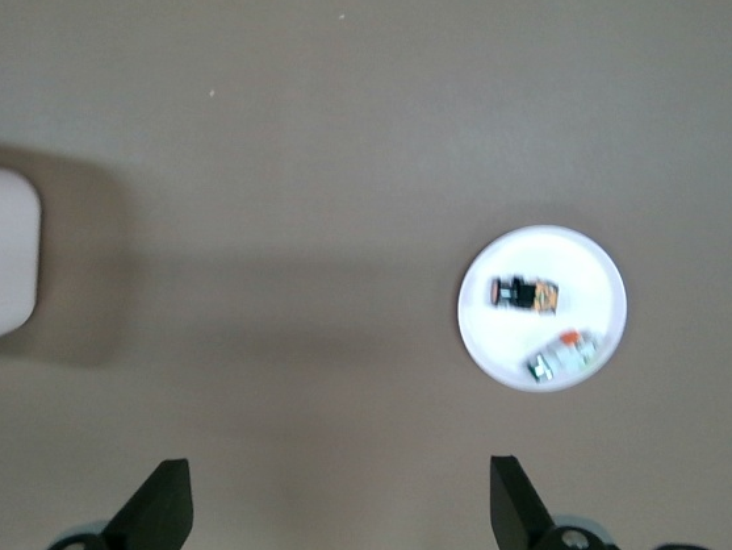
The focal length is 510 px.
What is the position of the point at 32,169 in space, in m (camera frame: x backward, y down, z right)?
(-0.609, -0.126, -0.398)

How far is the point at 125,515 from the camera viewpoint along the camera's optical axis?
117mm

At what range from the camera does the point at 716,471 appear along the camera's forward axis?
59.3 centimetres

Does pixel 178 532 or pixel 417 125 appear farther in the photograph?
pixel 417 125

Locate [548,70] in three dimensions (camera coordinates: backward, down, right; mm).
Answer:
(-544, -220, 197)

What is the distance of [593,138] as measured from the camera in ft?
1.806

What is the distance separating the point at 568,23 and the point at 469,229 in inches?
9.46

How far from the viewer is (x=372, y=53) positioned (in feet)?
1.828

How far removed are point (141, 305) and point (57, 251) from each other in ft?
0.399

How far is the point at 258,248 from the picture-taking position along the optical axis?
600 millimetres

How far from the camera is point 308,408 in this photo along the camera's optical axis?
625 mm

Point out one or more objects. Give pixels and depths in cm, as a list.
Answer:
- white plate (607, 279): 56.4 cm

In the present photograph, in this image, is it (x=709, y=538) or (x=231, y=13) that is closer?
(x=231, y=13)

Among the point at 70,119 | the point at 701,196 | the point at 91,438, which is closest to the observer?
the point at 701,196

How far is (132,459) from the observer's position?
0.657 m

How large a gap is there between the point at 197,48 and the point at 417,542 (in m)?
0.651

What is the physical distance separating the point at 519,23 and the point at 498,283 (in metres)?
0.281

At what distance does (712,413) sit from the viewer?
0.583m
